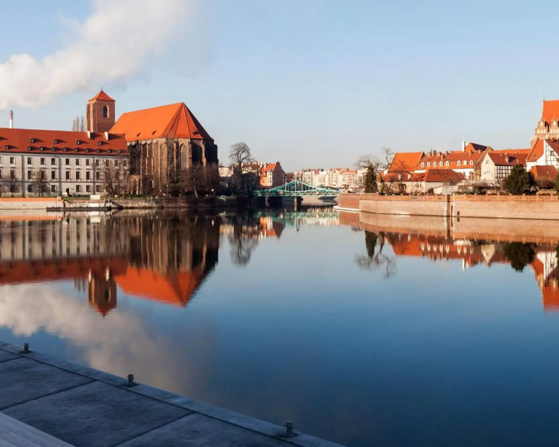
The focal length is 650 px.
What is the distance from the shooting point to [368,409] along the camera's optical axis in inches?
408

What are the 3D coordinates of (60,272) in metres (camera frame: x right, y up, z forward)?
(-9.02, -2.03, 27.26)

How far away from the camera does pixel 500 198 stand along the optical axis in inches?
2152

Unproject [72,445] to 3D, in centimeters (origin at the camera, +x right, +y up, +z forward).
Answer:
(-238, -256, 769)

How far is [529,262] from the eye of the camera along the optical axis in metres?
31.1

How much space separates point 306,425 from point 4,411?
416cm

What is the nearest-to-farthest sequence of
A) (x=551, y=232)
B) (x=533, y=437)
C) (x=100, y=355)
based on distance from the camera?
1. (x=533, y=437)
2. (x=100, y=355)
3. (x=551, y=232)

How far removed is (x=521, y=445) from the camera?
889cm

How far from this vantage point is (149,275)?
26987 millimetres

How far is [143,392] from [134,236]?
36.6m

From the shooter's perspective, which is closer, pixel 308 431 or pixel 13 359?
pixel 308 431

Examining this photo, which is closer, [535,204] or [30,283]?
[30,283]

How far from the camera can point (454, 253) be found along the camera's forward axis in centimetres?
3608

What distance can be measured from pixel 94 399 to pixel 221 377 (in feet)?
10.3

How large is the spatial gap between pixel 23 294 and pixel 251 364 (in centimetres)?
1172

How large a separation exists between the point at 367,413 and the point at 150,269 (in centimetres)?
1987

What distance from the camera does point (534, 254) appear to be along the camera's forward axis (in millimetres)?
34259

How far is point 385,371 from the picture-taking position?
499 inches

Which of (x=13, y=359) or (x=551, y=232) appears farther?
(x=551, y=232)

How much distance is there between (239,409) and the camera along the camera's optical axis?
10.3 meters

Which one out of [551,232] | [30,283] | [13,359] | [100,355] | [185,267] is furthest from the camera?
[551,232]

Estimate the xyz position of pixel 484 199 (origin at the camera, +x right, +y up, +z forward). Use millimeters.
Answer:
(17856, 2107, 55570)

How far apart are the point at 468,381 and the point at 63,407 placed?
7.07 m
